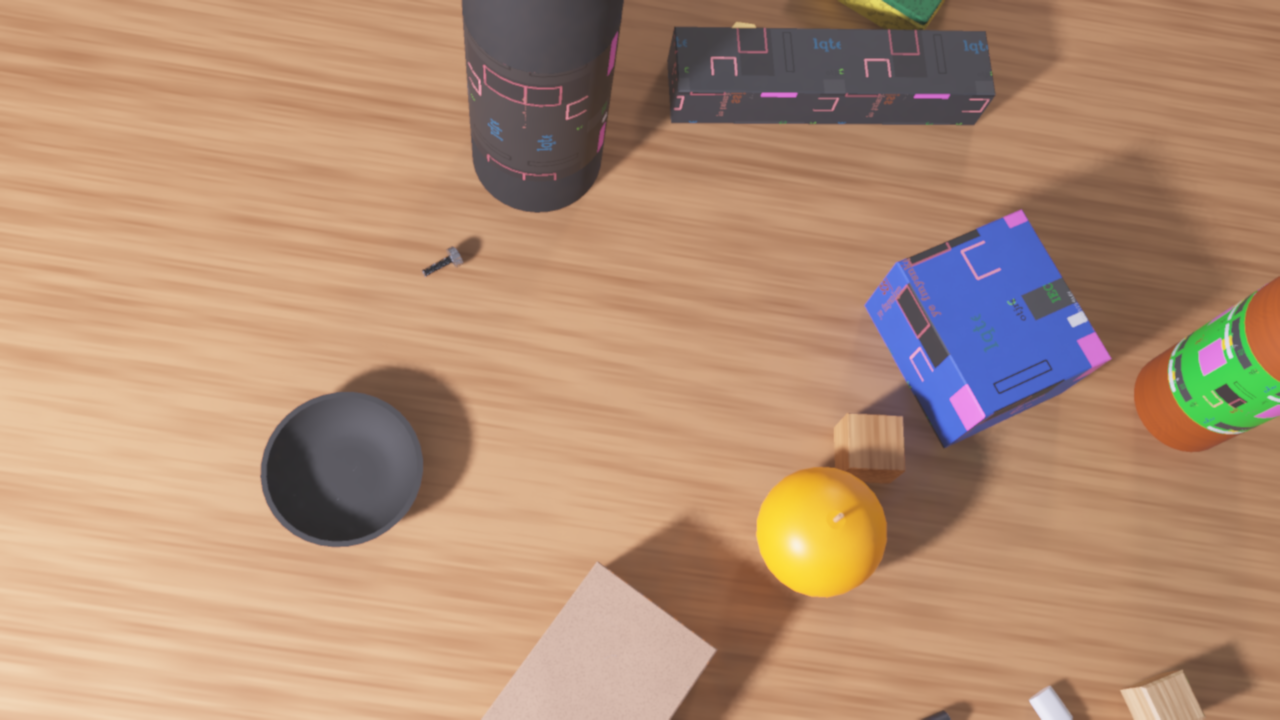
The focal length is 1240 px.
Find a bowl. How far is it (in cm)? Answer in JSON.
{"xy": [341, 469], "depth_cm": 65.2}
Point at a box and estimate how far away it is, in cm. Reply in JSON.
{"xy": [984, 328], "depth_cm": 64.6}
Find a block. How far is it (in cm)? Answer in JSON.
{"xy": [870, 447], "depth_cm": 65.6}
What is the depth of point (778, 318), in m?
0.71
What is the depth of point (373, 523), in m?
0.64
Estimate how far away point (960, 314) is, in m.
0.65
